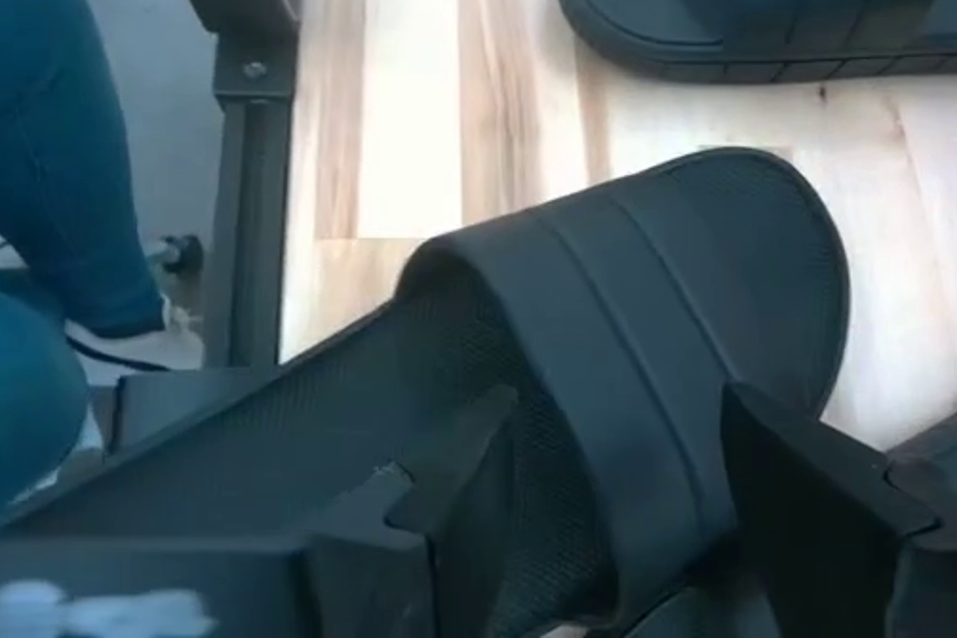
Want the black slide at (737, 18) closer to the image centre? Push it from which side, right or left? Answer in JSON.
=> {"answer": "right"}
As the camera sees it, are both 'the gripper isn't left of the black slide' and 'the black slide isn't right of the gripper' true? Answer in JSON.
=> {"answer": "no"}
